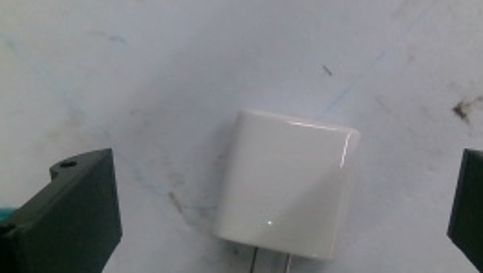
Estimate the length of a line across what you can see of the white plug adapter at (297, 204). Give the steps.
Actual size ≈ 4.5 cm
Edge pixels: (223, 189), (345, 214)
Apparent size = √((345 − 223)² + (214 − 189)²) = 125 px
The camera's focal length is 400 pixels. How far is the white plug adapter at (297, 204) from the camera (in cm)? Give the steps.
Distance = focal length × actual size ÷ apparent size = 400 × 4.5 ÷ 125 = 14.4 cm
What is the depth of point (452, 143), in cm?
16.4
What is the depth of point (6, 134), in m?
0.181
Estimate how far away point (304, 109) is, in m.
0.171
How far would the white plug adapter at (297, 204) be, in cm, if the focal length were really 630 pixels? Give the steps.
Distance = focal length × actual size ÷ apparent size = 630 × 4.5 ÷ 125 = 22.7 cm
